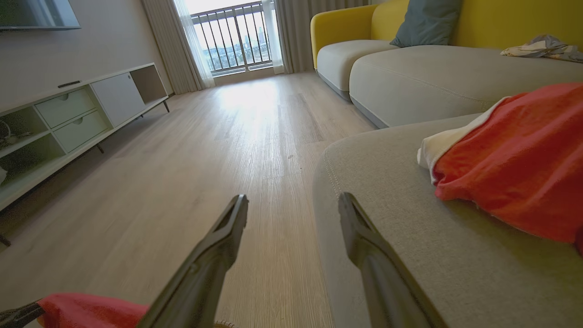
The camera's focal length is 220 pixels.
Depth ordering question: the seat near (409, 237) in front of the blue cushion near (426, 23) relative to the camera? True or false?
true
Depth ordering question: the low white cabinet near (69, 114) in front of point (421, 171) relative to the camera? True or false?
false
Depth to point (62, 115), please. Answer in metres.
1.237 metres
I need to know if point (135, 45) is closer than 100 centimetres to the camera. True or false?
false
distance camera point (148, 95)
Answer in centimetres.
209.1 centimetres
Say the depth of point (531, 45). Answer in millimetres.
720 millimetres
